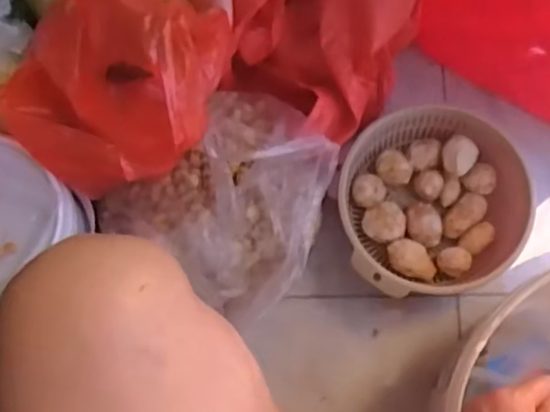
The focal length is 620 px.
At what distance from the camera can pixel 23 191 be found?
23.27 inches

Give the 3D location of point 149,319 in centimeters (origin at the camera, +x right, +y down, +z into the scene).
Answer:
(-6.2, 5.7, 31.0)

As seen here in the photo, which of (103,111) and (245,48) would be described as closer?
(103,111)

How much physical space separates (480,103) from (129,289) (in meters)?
0.616

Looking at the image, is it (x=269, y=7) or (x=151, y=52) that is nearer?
(x=151, y=52)

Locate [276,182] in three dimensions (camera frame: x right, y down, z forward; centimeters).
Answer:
(0.3, -2.2, 64.3)

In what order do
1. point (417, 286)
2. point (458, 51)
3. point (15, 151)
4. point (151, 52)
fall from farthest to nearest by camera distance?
1. point (458, 51)
2. point (417, 286)
3. point (15, 151)
4. point (151, 52)

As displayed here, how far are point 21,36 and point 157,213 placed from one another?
10.25 inches

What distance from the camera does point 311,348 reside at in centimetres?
70.9

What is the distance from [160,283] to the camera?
32.3 centimetres

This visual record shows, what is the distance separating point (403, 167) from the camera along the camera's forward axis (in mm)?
720

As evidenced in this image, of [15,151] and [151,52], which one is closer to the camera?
[151,52]

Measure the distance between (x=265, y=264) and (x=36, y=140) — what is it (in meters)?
0.250

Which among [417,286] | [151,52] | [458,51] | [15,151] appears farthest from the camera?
[458,51]

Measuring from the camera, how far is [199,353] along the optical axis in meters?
0.325

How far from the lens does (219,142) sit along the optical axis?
590mm

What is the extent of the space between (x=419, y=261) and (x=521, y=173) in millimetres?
152

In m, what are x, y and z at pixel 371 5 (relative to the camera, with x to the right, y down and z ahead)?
(0.100, -0.204, 0.653)

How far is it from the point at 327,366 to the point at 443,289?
16.0 cm

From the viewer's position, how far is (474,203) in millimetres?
727

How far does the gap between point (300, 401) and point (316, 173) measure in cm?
26.0

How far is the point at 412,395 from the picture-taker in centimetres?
71.8

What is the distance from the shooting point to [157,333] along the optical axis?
0.310 metres
